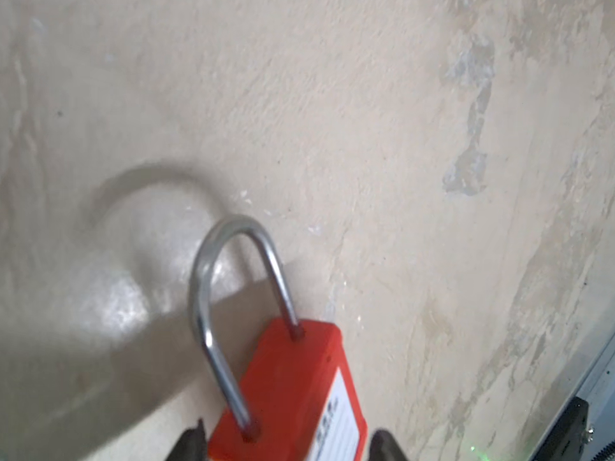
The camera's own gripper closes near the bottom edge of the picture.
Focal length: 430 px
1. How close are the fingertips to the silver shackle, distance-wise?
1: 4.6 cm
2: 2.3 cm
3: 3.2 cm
1: 4.6 cm
